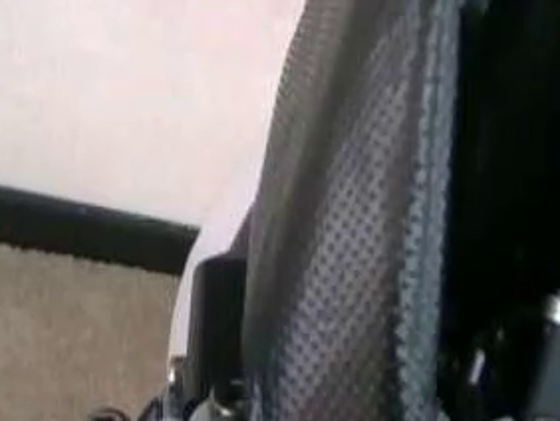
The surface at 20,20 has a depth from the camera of 18.3 inches.
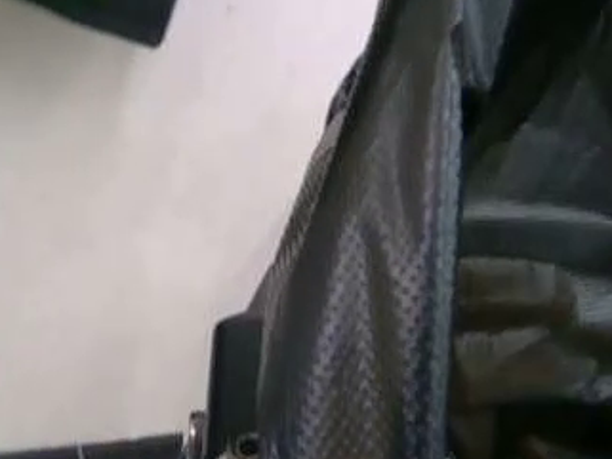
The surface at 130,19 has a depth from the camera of 16.8 inches.
